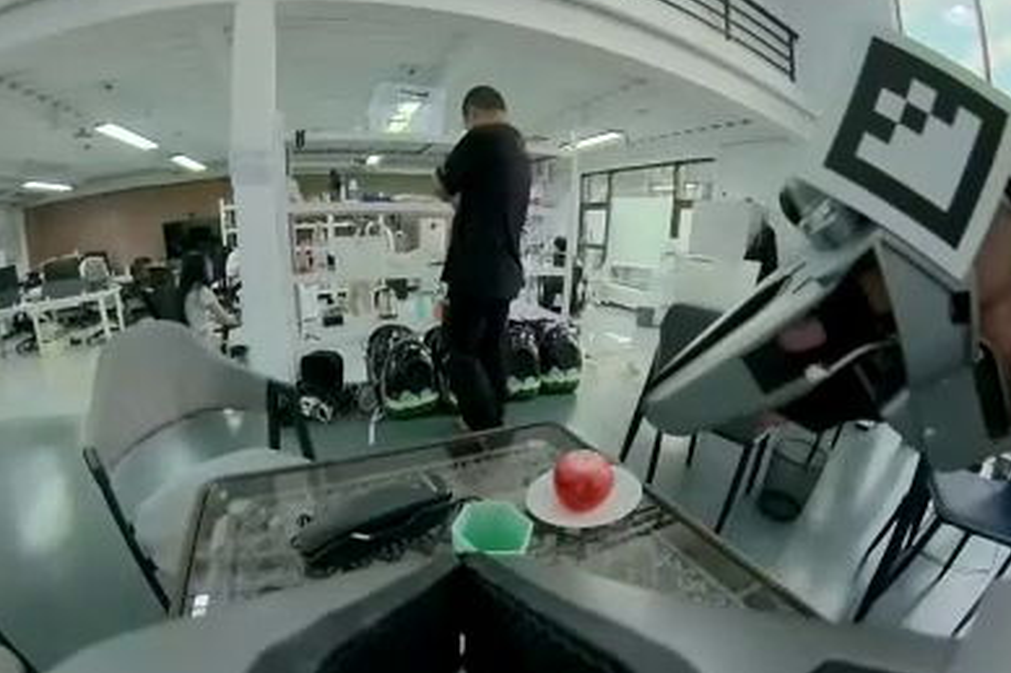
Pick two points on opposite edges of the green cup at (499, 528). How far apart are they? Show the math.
Real span ~ 7.3 cm
Edges: (450, 528), (531, 528)
Span in the image = 531 - 450 = 81 px
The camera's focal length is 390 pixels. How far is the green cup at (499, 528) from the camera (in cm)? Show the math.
Depth = focal length * real span / span in the image = 390 * 7.3 / 81 = 35.1 cm
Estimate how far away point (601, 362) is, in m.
3.098
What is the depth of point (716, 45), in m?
2.335
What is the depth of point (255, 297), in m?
2.110
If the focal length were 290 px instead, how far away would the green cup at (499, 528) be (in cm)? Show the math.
Depth = focal length * real span / span in the image = 290 * 7.3 / 81 = 26.1 cm
